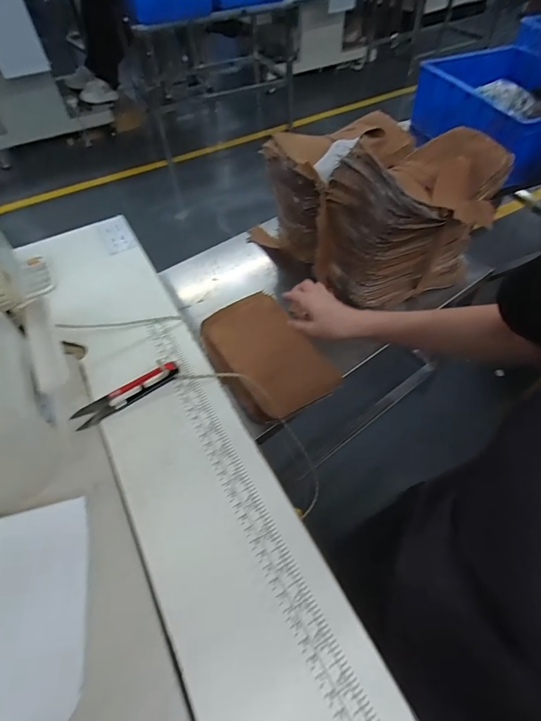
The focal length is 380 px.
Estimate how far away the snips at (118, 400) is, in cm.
35.8
